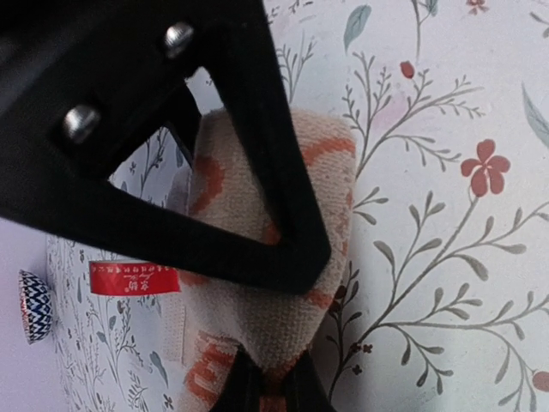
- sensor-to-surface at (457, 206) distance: 3.3 inches
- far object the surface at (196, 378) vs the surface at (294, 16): the surface at (294, 16)
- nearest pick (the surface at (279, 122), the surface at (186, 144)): the surface at (279, 122)
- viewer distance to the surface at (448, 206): 3.4 inches
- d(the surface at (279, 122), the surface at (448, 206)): 2.6 inches
